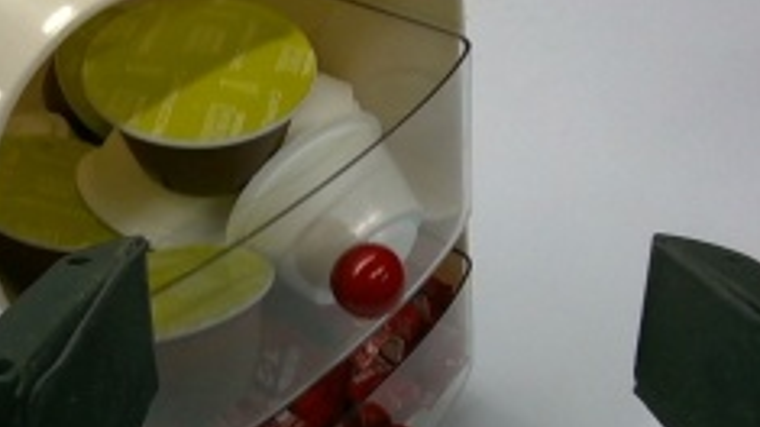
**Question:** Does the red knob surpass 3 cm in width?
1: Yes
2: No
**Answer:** 2: No

